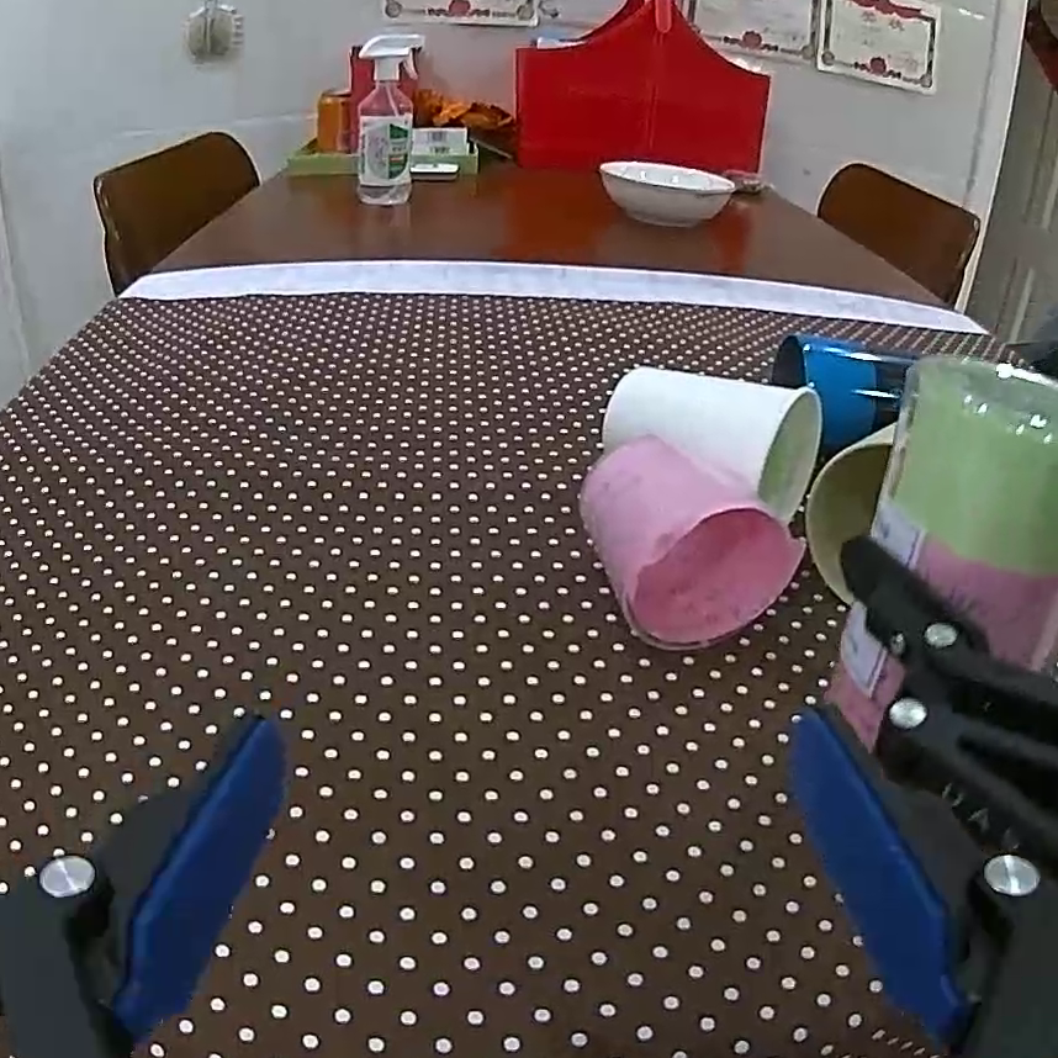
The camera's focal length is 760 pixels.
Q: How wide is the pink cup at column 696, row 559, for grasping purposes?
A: 3.4 inches
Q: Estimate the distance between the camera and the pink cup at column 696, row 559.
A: 10.6 inches
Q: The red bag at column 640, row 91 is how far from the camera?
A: 42.2 inches
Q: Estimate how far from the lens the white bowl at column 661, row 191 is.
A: 31.8 inches
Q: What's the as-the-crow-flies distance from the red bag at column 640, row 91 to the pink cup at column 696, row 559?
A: 42.2 inches
